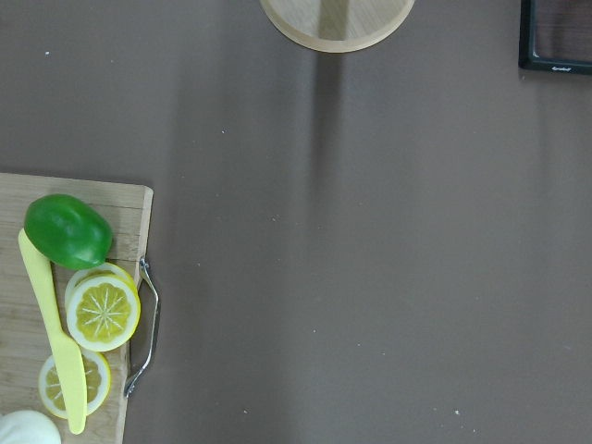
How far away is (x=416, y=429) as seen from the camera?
0.355 metres

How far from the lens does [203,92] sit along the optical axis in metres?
0.387

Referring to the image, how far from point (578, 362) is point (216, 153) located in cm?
35.7

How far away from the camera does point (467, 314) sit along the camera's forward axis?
363 millimetres

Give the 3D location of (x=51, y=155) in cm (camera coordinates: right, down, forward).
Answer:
(-22.1, -5.8, 38.4)

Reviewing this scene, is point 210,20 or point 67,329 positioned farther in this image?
point 210,20

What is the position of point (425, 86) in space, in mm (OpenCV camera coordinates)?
(115, -120, 384)

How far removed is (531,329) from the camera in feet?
1.185

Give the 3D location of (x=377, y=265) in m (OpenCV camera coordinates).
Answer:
(0.070, 0.039, 0.369)

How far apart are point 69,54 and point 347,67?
0.255 m

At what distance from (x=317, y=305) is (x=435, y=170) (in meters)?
0.157

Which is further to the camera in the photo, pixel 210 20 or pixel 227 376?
pixel 210 20

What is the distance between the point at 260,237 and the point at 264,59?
0.531 ft

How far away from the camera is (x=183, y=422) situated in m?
0.360

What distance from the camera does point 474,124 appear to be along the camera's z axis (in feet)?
1.244

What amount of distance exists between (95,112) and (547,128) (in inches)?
15.91

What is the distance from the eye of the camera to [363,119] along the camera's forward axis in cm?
38.2

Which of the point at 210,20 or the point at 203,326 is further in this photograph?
the point at 210,20

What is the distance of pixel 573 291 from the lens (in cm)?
36.3

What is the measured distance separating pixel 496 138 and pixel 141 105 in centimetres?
31.8

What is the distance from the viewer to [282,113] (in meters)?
0.384
